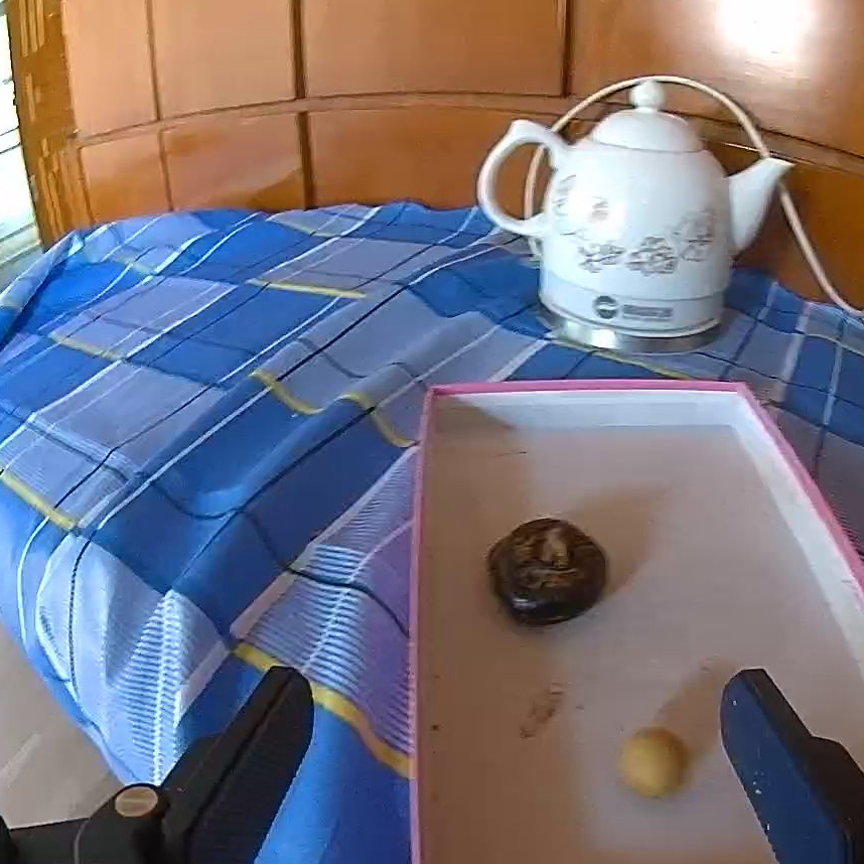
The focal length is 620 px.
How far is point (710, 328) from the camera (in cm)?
45.2
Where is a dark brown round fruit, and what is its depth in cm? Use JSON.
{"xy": [548, 571], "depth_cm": 24.2}
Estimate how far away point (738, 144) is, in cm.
48.3
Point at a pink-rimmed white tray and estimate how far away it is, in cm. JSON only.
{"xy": [843, 548], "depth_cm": 25.1}
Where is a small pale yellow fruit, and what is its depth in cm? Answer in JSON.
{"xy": [653, 760], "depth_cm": 18.5}
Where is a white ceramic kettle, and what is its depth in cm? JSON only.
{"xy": [637, 214], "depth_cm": 37.9}
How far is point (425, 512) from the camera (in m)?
0.273
